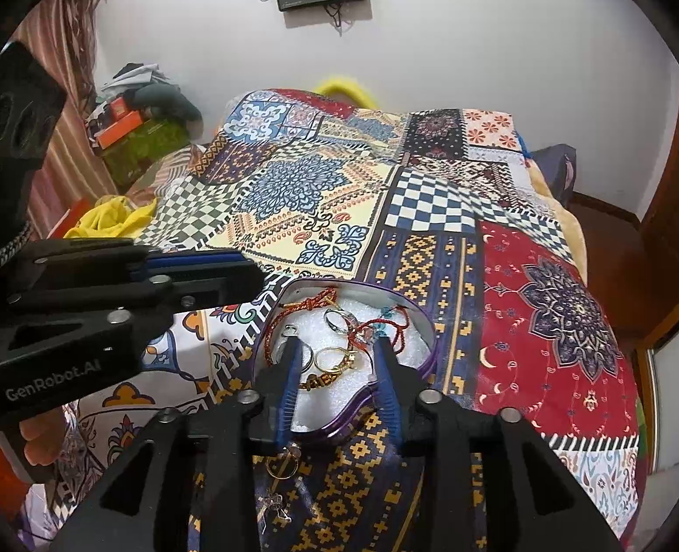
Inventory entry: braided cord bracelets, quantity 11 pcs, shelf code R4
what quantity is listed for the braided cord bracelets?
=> The listed quantity is 11 pcs.
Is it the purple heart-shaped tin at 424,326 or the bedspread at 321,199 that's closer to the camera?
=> the purple heart-shaped tin
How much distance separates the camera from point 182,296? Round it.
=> 9 cm
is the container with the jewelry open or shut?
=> open
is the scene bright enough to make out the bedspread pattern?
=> yes, well lit
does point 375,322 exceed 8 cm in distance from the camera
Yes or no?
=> yes
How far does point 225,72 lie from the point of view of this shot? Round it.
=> 108 cm
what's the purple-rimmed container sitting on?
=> the patterned bedspread
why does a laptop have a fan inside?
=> It moves air through to carry heat away from the processor and other parts.
